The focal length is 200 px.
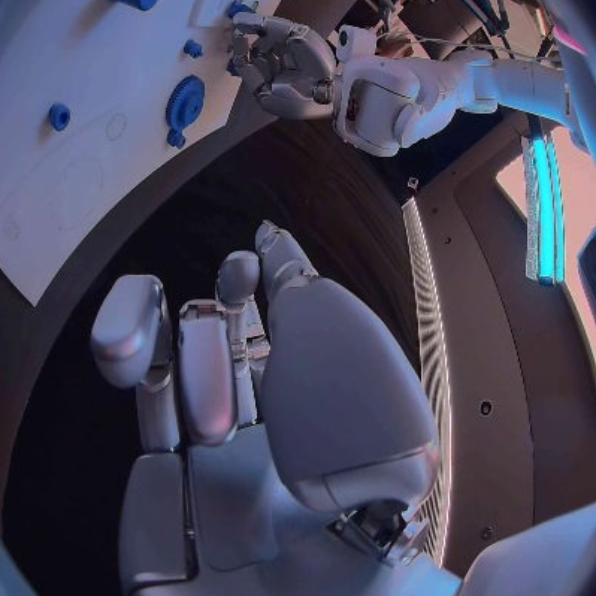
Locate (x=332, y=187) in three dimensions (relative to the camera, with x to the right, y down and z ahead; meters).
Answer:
(0.259, -0.661, 1.415)

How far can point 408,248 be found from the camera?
220.8 cm

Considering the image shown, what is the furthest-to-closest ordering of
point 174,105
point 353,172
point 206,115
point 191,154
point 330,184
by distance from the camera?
1. point 353,172
2. point 330,184
3. point 191,154
4. point 206,115
5. point 174,105

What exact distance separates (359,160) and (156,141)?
2.506 meters

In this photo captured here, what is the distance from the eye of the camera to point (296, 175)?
1.163 meters

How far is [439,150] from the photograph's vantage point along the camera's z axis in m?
2.217

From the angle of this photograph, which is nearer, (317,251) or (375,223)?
(317,251)

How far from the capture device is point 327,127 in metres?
1.931

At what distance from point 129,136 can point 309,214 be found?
3.349ft

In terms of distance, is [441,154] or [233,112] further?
[441,154]

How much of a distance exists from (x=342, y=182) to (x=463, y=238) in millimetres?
1327

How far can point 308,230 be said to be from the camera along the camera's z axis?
104.2 centimetres

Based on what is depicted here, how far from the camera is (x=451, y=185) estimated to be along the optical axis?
6.773ft

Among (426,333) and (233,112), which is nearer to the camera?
(233,112)

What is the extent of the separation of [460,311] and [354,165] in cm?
157.2

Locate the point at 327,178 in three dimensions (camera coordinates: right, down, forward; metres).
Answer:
(0.229, -0.722, 1.419)

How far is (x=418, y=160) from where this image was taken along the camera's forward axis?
2.402 metres

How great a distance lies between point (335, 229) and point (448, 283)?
1.230m

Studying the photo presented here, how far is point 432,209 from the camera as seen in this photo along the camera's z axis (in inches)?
86.70

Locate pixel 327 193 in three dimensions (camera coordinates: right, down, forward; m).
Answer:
(0.211, -0.585, 1.334)

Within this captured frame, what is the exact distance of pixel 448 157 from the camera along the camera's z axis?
2222 millimetres

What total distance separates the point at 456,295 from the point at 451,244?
0.544 metres

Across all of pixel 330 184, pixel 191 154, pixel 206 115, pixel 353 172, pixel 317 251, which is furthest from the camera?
pixel 353 172
